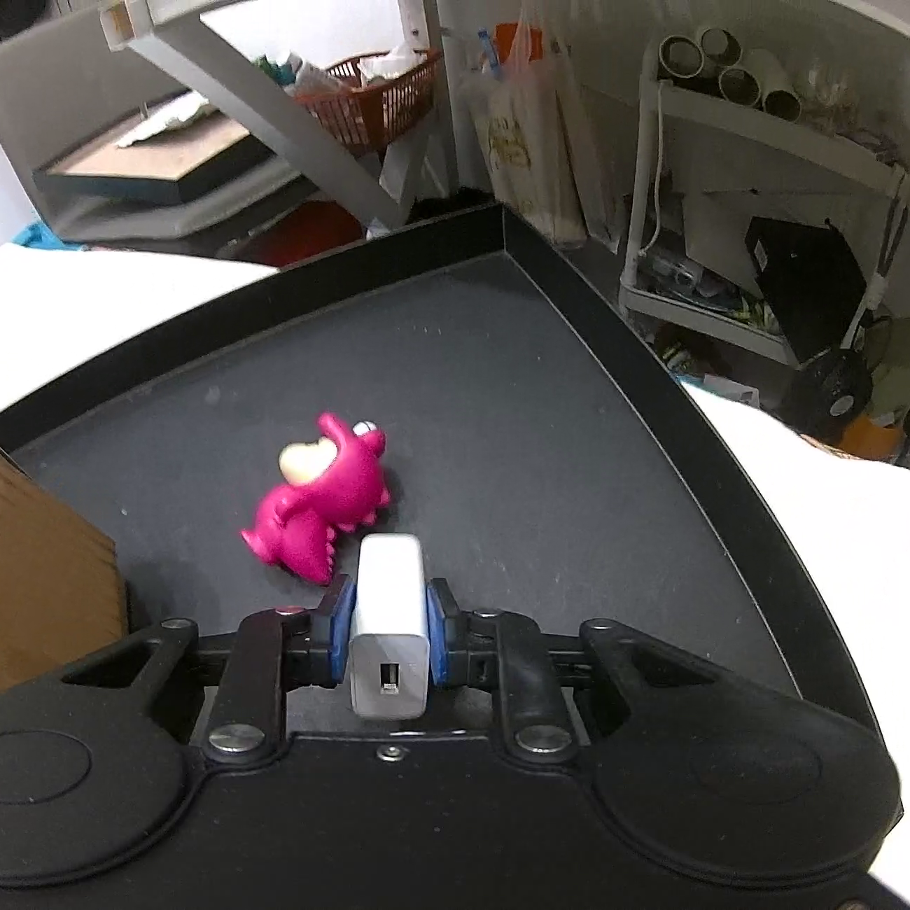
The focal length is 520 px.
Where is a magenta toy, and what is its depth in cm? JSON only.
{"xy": [335, 478], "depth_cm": 18.2}
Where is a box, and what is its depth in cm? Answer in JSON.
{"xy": [32, 576], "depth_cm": 13.2}
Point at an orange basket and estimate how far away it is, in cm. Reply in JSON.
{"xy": [370, 118], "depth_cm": 44.3}
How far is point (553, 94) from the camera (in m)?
0.40
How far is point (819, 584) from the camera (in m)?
0.15
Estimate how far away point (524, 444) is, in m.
0.21
